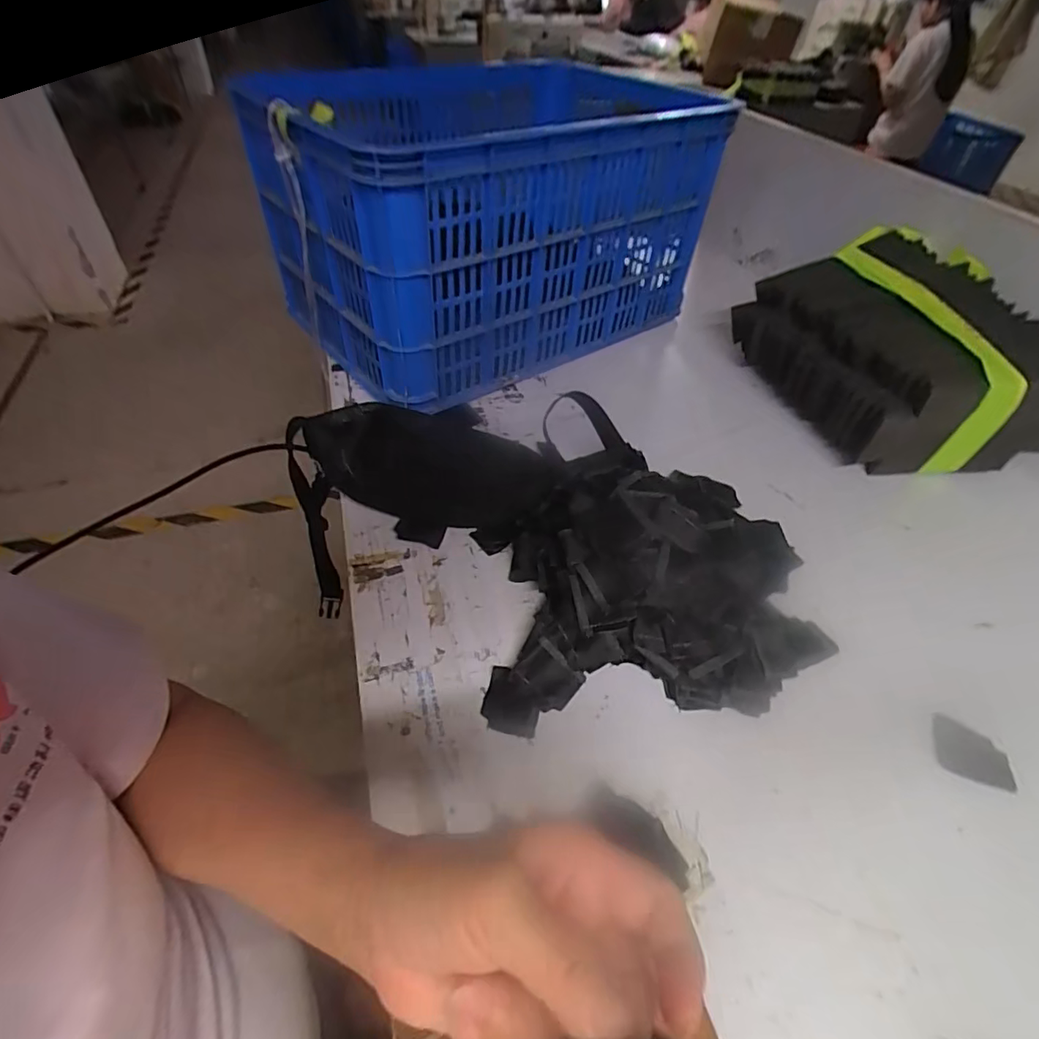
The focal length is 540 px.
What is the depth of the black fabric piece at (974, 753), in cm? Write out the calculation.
Opposite edges: (932, 716), (1016, 791)
True span ≈ 9.3 cm
Apparent span = sqrt((1016 - 932)^2 + (791 - 716)^2) = 113 px
Distance from the camera = focal length * true span / apparent span = 540 * 9.3 / 113 = 44.4 cm
